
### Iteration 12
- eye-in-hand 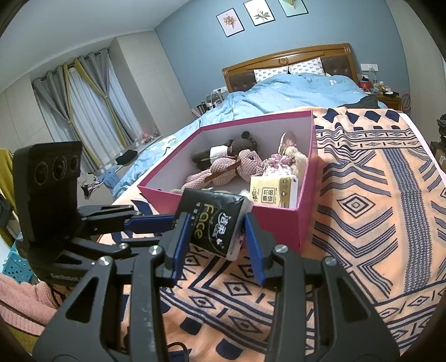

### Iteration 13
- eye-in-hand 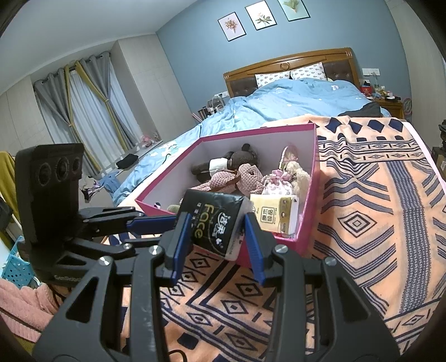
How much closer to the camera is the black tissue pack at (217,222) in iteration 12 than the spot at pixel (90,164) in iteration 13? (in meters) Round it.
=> 1.82 metres.
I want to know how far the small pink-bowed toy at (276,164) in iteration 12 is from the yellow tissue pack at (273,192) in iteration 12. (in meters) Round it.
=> 0.07 metres.
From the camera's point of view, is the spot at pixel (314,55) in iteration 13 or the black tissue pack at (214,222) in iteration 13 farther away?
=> The spot at pixel (314,55) in iteration 13.
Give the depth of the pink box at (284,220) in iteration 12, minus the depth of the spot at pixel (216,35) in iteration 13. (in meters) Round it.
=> -1.71 metres.
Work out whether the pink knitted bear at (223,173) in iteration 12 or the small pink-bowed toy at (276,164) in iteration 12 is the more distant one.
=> The pink knitted bear.
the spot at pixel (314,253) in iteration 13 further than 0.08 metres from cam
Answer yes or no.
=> Yes.
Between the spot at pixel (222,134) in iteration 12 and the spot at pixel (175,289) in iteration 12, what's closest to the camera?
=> The spot at pixel (175,289) in iteration 12.
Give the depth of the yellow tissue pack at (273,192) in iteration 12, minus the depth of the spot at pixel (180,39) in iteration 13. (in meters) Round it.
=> -1.91 metres.
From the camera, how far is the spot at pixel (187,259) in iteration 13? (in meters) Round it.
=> 0.27 metres.
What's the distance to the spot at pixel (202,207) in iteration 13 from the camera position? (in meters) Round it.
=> 0.13 metres.
